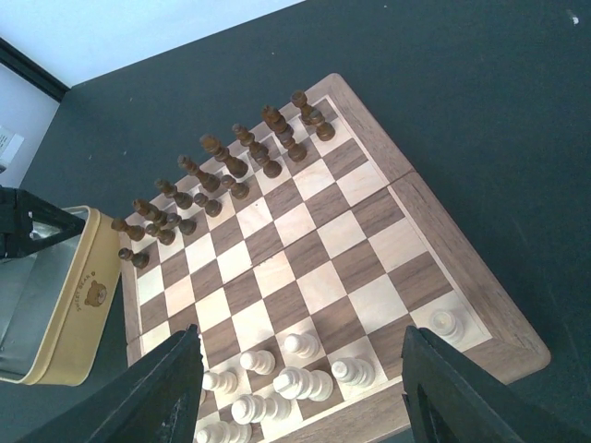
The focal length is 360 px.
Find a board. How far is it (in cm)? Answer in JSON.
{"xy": [342, 251], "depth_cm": 26.4}
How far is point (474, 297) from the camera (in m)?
0.212
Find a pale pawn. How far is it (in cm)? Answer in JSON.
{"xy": [349, 371], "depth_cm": 19.1}
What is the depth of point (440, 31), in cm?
33.6
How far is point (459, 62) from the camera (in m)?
0.313
